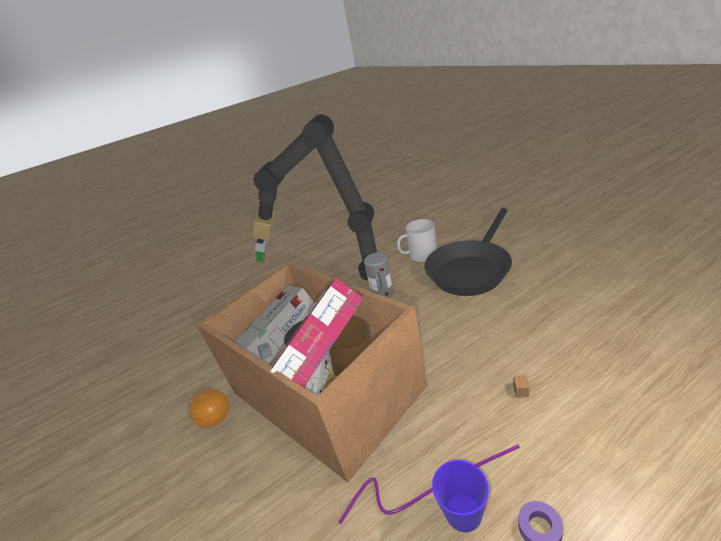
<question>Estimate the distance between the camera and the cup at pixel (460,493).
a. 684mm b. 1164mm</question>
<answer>a</answer>
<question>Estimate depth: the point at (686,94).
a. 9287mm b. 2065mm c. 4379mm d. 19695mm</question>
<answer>b</answer>
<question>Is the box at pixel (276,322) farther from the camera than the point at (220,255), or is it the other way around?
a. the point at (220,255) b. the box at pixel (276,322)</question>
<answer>a</answer>
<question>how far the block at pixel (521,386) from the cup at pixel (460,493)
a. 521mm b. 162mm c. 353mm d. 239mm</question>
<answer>d</answer>
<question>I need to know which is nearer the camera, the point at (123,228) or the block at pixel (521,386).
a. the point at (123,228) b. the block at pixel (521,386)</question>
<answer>b</answer>
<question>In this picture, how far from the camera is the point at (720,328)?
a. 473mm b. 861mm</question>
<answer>b</answer>
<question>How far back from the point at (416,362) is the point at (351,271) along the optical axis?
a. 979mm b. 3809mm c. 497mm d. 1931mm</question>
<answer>c</answer>
